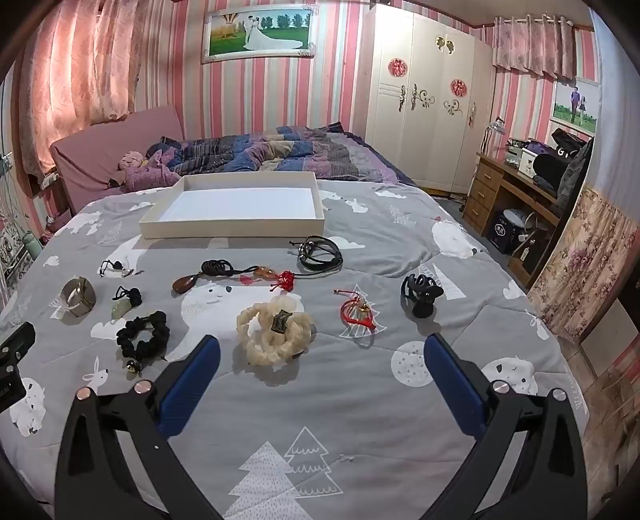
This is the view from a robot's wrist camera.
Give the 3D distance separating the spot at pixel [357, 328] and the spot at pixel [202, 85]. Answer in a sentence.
The straight-line distance between the spot at pixel [357, 328] and the spot at pixel [202, 85] is 324.7 cm.
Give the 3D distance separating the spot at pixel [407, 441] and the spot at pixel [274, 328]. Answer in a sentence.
The straight-line distance between the spot at pixel [407, 441] and the spot at pixel [274, 328] is 17.0 cm.
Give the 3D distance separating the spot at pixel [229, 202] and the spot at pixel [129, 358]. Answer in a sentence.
The straight-line distance between the spot at pixel [229, 202] and the spot at pixel [129, 358] is 36.8 cm.
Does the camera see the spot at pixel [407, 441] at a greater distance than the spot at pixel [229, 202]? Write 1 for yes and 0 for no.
0
